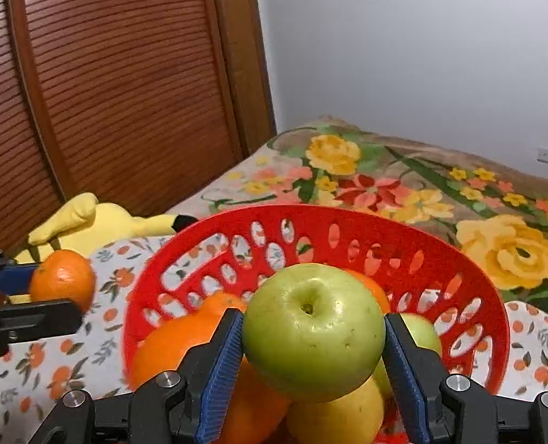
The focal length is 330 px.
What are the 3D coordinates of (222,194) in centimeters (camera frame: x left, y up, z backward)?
(15.8, 8.3, -100.3)

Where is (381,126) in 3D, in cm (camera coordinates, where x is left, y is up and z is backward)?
(-67.9, 62.2, -199.4)

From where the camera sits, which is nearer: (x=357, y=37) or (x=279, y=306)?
(x=279, y=306)

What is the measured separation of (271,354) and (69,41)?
97.2cm

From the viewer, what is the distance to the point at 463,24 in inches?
51.94

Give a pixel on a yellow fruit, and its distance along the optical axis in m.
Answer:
(336, 418), 0.150 m

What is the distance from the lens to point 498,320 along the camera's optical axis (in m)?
0.144

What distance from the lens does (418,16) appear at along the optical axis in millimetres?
1443

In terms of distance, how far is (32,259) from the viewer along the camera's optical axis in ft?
1.963

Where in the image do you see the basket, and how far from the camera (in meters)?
(266, 229), 0.298 meters

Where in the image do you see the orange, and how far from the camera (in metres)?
(64, 279), 0.142 metres

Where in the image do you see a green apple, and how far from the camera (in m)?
(313,330), 0.093 m

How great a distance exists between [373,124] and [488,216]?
138.7 centimetres

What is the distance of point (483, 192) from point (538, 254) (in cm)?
32.0

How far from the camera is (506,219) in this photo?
0.761 m

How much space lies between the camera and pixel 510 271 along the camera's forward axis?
0.609 m

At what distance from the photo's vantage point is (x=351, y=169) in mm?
1116

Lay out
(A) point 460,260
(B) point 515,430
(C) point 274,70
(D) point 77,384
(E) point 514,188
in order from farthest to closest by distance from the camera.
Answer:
(C) point 274,70 > (E) point 514,188 > (D) point 77,384 > (A) point 460,260 > (B) point 515,430

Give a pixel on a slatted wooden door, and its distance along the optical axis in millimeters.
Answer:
[105, 64], 796 millimeters

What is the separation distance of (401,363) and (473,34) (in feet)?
6.265

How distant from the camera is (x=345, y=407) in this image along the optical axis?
15.2 centimetres

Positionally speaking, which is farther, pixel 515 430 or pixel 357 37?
pixel 357 37
